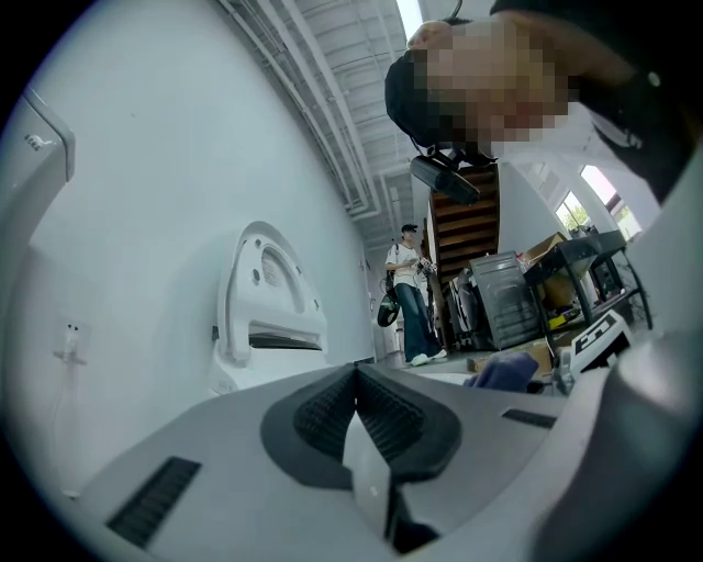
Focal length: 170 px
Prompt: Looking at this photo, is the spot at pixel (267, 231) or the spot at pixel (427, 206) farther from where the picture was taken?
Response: the spot at pixel (427, 206)

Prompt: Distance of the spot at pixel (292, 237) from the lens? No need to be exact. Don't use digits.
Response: ninety-nine centimetres

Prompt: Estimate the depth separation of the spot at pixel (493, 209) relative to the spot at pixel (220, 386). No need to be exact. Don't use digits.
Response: one hundred ninety-nine centimetres

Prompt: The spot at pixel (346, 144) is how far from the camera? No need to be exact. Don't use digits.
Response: one hundred sixty-one centimetres

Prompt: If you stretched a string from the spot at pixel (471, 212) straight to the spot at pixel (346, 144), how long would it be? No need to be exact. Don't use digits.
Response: two hundred twenty-eight centimetres

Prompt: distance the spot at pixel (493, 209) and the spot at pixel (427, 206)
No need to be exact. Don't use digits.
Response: one hundred twenty-one centimetres

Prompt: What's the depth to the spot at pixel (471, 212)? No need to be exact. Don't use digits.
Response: two hundred thirty-four centimetres

